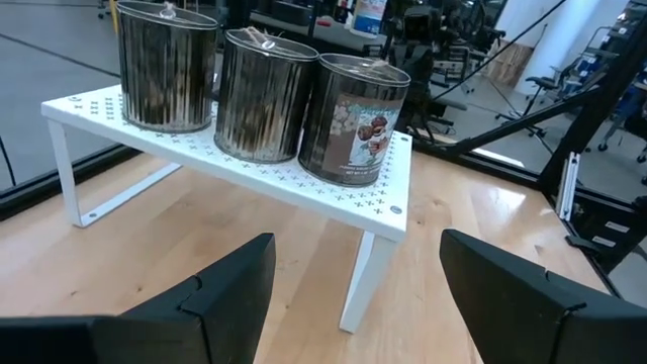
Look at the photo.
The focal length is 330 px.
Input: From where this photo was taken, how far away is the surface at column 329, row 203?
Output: About 24.5 centimetres.
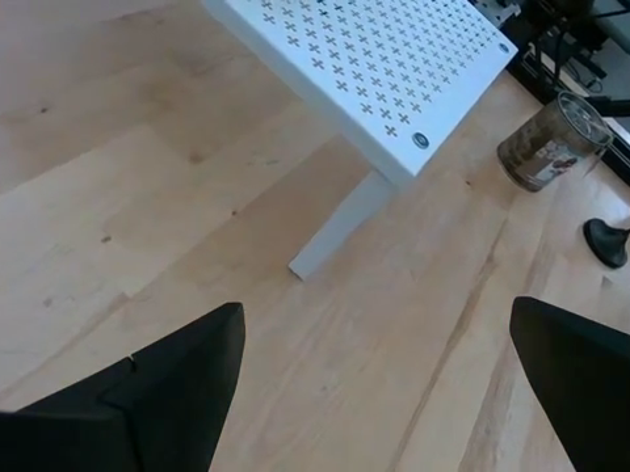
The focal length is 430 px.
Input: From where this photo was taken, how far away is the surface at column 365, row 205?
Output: About 22.6 centimetres.
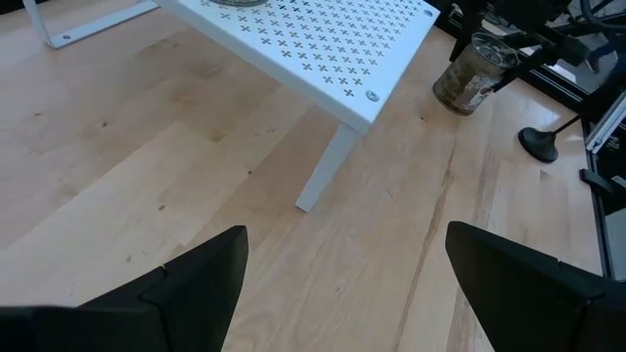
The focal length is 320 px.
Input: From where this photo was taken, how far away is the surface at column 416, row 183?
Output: About 37.2 centimetres.
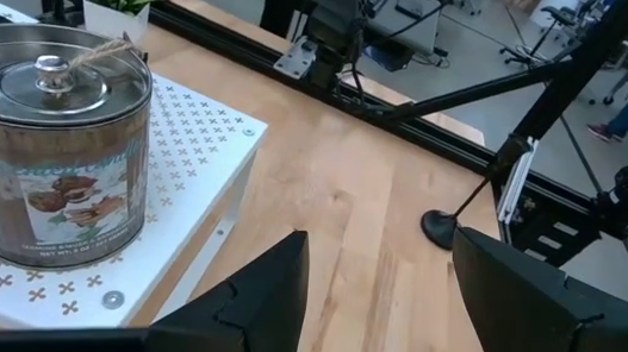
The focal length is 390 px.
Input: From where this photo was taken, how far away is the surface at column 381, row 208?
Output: About 52.7 centimetres.
